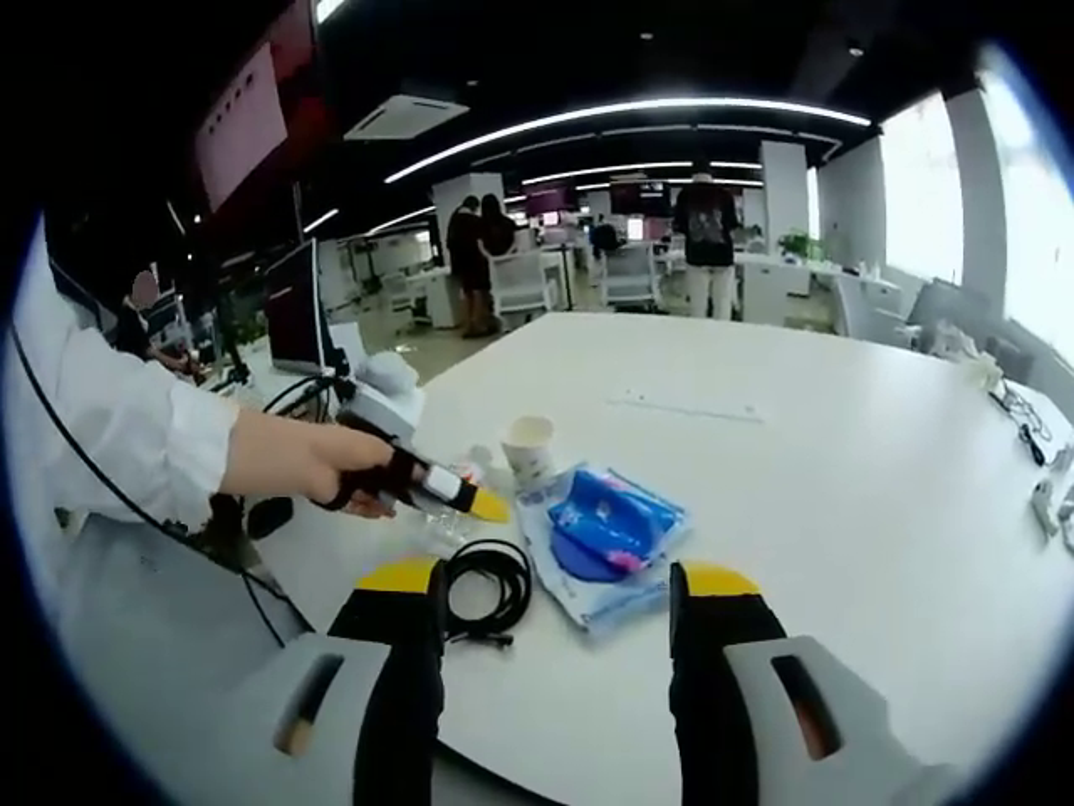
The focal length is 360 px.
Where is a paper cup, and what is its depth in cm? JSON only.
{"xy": [527, 444], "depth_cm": 45.0}
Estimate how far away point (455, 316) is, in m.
4.240
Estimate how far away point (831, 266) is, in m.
2.411
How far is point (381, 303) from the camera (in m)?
4.949
